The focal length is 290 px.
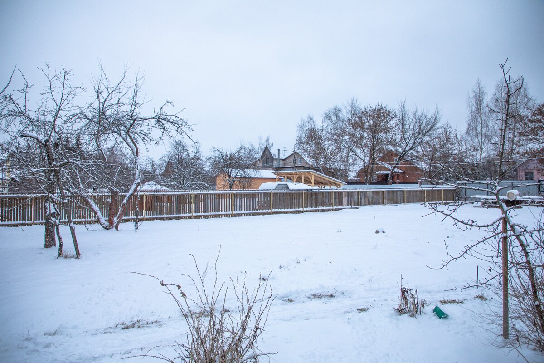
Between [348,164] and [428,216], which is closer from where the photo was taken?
[428,216]

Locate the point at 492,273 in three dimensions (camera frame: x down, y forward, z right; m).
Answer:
(1.72, 5.46, 4.10)

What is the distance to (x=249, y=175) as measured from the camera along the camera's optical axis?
2572 cm

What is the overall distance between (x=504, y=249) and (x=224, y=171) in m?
22.4

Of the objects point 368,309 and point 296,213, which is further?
point 296,213

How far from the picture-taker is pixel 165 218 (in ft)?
42.8

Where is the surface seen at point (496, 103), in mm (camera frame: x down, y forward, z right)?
(-6111, 23031, 17655)

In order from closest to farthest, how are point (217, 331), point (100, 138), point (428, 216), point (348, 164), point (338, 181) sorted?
point (217, 331) → point (100, 138) → point (428, 216) → point (338, 181) → point (348, 164)

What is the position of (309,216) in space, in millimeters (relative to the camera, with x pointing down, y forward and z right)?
(1808, 15078, 1948)

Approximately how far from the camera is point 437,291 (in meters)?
4.67

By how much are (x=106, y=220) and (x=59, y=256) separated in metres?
5.08

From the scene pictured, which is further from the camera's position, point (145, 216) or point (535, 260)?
point (145, 216)

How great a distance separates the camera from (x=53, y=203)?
6.29m

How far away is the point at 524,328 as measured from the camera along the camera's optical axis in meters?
3.32

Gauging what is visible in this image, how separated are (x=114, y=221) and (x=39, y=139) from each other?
4608 mm

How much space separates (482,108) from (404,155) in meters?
8.46

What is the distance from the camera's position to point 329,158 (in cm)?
3362

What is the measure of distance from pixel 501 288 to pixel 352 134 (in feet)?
93.5

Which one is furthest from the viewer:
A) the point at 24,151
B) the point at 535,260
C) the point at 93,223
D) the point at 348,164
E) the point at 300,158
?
the point at 300,158

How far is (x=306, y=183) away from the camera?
28031 millimetres

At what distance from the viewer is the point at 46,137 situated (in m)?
6.16

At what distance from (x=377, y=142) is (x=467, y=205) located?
10572mm

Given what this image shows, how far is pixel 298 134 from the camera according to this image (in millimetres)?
41500
